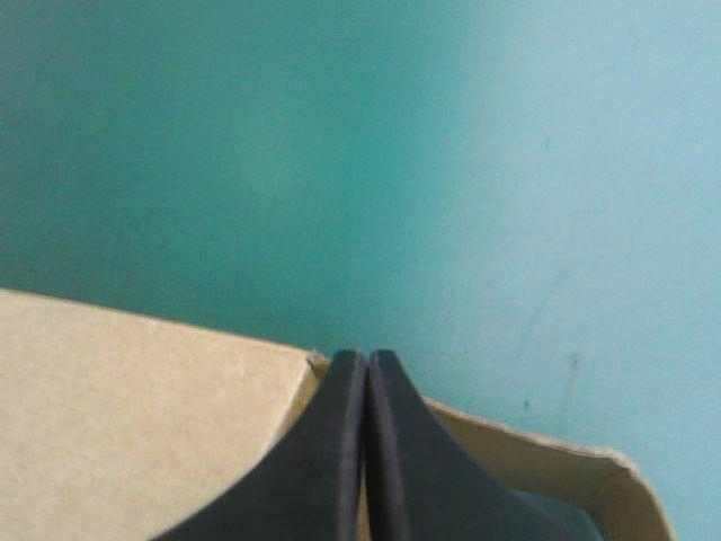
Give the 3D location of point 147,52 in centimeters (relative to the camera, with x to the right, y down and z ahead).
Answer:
(-19.6, -17.8, 51.9)

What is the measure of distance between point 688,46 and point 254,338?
0.347 metres

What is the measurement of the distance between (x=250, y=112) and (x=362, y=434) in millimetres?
395

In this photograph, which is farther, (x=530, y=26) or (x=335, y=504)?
(x=530, y=26)

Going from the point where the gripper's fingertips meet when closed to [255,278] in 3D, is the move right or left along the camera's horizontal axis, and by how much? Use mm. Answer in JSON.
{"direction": "left", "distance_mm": 78}

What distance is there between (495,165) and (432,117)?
61mm

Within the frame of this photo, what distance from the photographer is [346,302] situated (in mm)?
385

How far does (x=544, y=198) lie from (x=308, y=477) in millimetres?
320

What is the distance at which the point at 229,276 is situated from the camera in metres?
0.418

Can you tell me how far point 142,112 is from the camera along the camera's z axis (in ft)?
1.624

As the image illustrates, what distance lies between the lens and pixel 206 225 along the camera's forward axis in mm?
438

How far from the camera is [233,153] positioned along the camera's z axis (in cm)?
45.1

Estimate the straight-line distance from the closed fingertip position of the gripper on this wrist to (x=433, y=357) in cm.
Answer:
24.1

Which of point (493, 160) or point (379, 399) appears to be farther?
point (493, 160)

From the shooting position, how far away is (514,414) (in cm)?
33.0

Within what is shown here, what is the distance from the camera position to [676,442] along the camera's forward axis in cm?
30.0

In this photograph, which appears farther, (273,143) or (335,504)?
(273,143)

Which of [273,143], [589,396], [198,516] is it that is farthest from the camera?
[273,143]

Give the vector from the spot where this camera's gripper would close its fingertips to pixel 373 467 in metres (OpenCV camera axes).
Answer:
(0.001, 0.006, -0.026)

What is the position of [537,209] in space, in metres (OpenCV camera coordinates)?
(0.115, -0.023, 0.360)

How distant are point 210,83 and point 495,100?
24.4 cm

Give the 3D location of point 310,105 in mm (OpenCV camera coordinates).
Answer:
(-39, -110, 442)

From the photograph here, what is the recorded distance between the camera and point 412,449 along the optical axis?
0.264 ft

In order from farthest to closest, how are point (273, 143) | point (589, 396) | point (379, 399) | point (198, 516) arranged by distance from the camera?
point (273, 143)
point (589, 396)
point (379, 399)
point (198, 516)

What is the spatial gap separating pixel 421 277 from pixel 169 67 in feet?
1.011

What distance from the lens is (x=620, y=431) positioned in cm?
31.0

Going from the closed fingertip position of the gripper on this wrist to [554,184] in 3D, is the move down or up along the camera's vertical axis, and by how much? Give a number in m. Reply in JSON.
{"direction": "up", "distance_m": 0.071}
